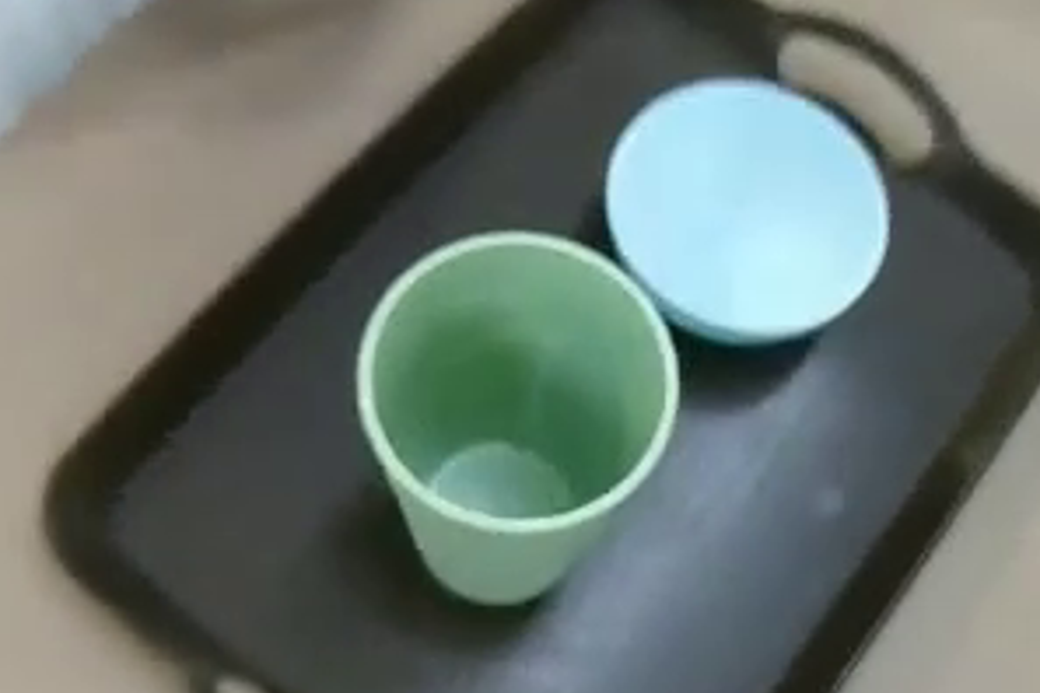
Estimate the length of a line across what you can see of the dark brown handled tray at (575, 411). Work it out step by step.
True size ≈ 28.4 cm
Edges: (302, 216), (875, 625)
Apparent size = √((875 − 302)² + (625 − 216)²) = 704 px
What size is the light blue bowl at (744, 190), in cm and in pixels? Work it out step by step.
True size ≈ 11.5 cm
Edges: (607, 213), (887, 213)
Apparent size = 887 − 607 = 280 px
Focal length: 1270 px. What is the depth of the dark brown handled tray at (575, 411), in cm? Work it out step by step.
Depth = focal length × true size ÷ apparent size = 1270 × 28.4 ÷ 704 = 51.2 cm
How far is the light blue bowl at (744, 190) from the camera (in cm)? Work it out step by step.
Depth = focal length × true size ÷ apparent size = 1270 × 11.5 ÷ 280 = 52.2 cm
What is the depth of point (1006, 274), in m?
0.571
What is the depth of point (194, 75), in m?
0.555
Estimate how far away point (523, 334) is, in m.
0.406
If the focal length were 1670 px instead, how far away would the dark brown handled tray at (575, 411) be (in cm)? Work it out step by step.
Depth = focal length × true size ÷ apparent size = 1670 × 28.4 ÷ 704 = 67.4 cm
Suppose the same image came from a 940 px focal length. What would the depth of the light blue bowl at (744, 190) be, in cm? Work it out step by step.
Depth = focal length × true size ÷ apparent size = 940 × 11.5 ÷ 280 = 38.6 cm
